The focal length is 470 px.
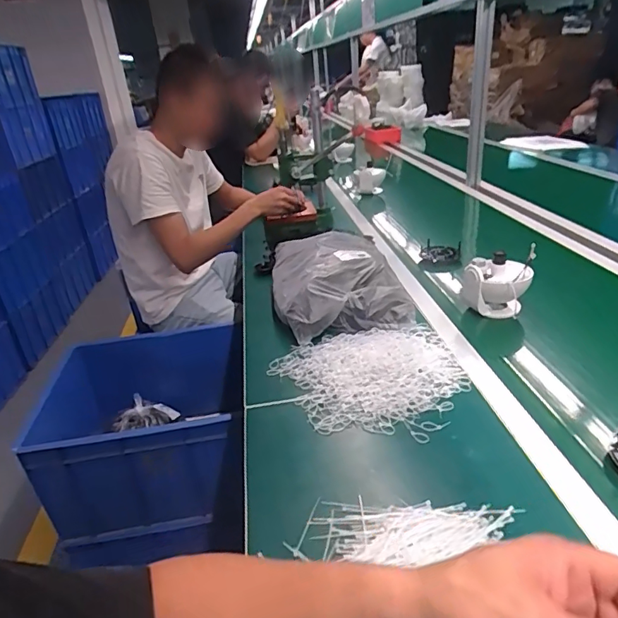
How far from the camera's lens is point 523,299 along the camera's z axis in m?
0.88

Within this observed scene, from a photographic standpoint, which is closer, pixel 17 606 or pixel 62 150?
pixel 17 606

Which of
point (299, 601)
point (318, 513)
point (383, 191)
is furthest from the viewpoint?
point (383, 191)

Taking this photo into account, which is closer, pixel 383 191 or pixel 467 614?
pixel 467 614

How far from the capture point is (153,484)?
0.98 meters

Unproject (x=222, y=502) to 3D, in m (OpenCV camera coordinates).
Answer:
(-0.184, 0.411, 1.007)

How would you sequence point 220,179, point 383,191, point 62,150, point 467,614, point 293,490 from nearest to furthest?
1. point 467,614
2. point 293,490
3. point 220,179
4. point 383,191
5. point 62,150

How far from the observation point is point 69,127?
234.0 cm

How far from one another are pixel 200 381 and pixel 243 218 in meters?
0.47

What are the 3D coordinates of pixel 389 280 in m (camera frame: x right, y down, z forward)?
(0.159, -0.055, 0.936)

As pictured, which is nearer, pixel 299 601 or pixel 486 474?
pixel 299 601

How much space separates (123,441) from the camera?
0.94m

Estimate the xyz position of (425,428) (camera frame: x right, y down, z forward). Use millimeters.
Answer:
(156, 160, 636)

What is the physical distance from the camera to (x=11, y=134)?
1947 mm

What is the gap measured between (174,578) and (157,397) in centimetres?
101.6

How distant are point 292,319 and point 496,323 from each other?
38.0 cm

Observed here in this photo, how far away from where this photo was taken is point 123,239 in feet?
4.26

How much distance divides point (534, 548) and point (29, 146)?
2.39m

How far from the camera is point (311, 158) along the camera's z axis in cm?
134.8

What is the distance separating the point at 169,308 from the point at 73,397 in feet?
1.16

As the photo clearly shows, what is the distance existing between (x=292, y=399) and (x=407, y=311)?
0.922 feet

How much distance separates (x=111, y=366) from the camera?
1257 millimetres

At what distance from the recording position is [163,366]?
4.206 feet
